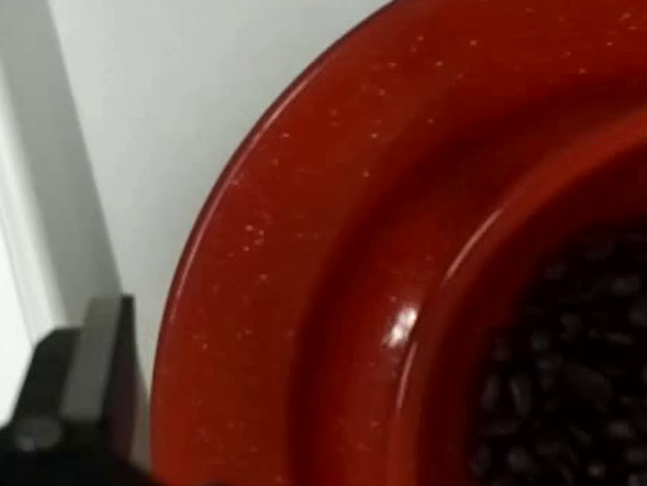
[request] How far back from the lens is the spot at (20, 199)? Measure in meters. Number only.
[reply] 0.27
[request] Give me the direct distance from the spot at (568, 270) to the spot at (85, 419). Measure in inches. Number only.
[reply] 6
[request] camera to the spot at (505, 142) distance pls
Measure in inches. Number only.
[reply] 10
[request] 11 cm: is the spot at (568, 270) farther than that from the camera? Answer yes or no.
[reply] Yes
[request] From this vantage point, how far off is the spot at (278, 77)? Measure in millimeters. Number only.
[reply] 275
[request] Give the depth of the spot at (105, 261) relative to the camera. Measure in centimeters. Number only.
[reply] 29
